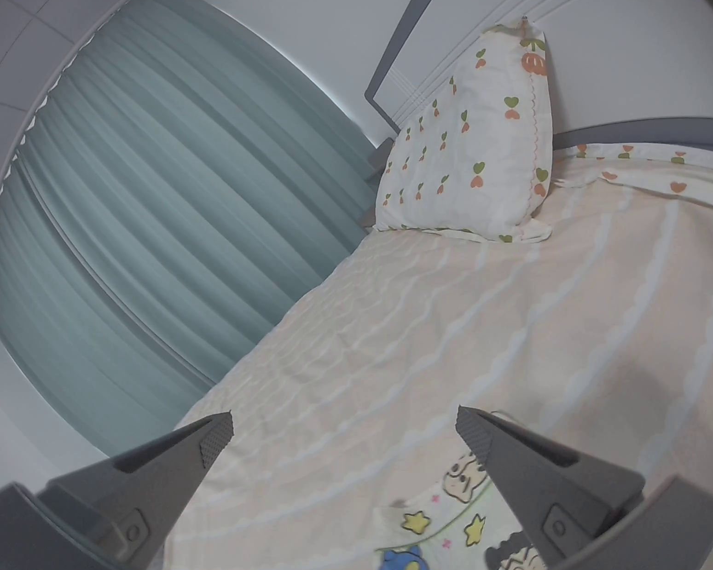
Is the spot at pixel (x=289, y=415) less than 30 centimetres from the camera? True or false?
false
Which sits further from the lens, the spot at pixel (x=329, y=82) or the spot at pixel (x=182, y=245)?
the spot at pixel (x=182, y=245)
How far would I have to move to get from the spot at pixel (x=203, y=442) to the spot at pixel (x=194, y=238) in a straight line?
134.2 centimetres
